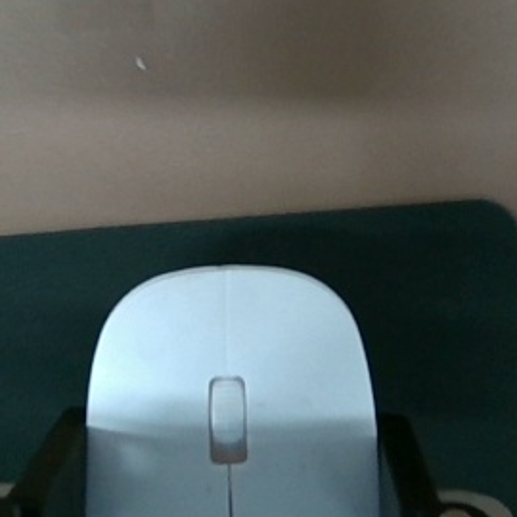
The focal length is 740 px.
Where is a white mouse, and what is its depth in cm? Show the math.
Position in the image: (230, 397)
Edges: (89, 442), (376, 442)
Size in pixels = 376 - 89 = 287 px
Real size ≈ 5.5 cm
Depth = focal length × real size / size in pixels = 740 × 5.5 / 287 = 14.2 cm
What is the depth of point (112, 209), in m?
0.198
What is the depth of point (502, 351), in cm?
19.9
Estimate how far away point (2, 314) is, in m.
0.209
